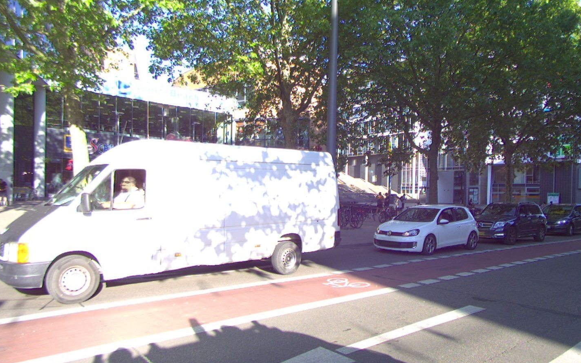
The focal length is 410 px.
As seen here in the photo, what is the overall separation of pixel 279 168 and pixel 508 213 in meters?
11.5

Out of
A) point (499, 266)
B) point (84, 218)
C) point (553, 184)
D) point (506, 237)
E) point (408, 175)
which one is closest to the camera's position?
point (84, 218)

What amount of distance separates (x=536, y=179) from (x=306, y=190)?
5738 centimetres

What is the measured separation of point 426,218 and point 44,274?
392 inches

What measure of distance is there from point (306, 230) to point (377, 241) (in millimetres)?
4376

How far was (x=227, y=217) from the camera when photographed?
24.5 feet

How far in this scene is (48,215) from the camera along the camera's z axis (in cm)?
572

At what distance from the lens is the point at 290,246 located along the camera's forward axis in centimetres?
840

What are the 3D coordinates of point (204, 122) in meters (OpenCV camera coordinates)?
(-10.54, -6.89, 49.98)

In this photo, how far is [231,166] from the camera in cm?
768

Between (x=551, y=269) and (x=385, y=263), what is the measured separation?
12.1 ft

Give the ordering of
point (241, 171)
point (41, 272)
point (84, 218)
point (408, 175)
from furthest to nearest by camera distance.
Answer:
1. point (408, 175)
2. point (241, 171)
3. point (84, 218)
4. point (41, 272)

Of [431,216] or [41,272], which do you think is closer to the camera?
[41,272]

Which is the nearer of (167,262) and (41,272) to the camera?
(41,272)

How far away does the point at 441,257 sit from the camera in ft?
35.7

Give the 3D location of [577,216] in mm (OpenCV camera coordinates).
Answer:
(14501, 1695, 20413)

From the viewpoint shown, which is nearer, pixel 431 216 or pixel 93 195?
pixel 93 195

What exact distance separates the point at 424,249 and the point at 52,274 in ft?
30.6

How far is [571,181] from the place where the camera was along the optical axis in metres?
52.0

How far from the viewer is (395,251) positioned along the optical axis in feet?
39.6

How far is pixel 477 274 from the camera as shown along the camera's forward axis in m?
8.48

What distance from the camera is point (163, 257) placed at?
262 inches

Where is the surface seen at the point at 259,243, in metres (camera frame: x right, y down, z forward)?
(-0.61, 1.16, 7.90)
